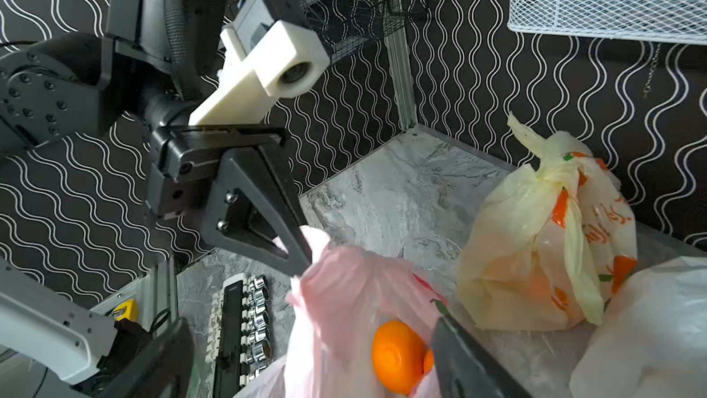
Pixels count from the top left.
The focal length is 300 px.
Operator: Measured only along the gripper's pointing direction, how far away from the fingertips is the yellowish bag located at <548, 253>? I need it in inches. No need to be exact. Format: JSON
Robot: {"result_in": 8}
Operator: Measured only along the gripper's pointing direction, how far away from the fingertips is the white bag located at <664, 372>? I need it in inches. No need to be exact. Format: JSON
Robot: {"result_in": 3}
Operator: how far sideways is the white bag located at <664, 372> from the tool tip
I need it in inches. No need to be exact. Format: JSON Use signs: + is left.
Robot: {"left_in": -11}
